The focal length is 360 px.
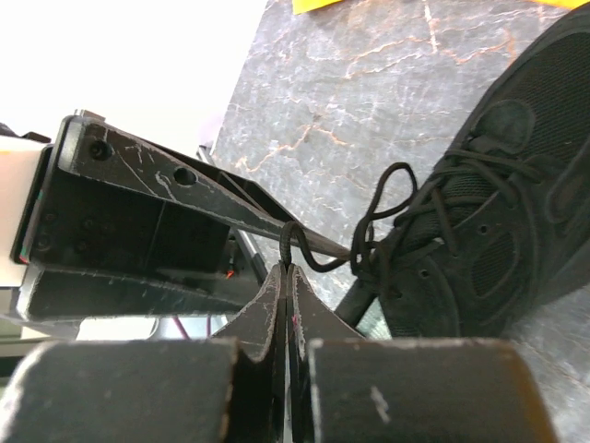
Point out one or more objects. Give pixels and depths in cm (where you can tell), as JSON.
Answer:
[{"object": "black low-top sneaker", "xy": [489, 212], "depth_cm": 15.1}, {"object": "lace", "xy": [387, 198]}]

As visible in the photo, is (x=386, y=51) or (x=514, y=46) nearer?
(x=514, y=46)

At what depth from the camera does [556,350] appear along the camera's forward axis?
20.0cm

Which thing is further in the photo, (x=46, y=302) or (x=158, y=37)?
(x=158, y=37)

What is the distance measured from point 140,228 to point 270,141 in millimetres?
362

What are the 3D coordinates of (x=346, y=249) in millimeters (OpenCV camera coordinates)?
(24, 13, 167)

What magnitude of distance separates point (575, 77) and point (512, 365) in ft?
0.572

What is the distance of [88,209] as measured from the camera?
0.149m

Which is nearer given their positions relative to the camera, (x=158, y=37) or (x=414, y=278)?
(x=414, y=278)

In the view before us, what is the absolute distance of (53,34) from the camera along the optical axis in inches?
21.65

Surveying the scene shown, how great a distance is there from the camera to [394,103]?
32.7 cm

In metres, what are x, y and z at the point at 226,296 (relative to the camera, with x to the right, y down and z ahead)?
(-0.031, 0.034, 0.166)

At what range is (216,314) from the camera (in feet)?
0.537

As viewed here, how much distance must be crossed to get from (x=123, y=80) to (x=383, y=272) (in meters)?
0.626

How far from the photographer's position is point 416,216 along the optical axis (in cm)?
17.3

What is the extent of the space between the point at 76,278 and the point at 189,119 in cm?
61.5

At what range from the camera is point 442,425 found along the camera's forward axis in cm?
3.0

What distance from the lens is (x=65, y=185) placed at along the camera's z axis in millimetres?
141
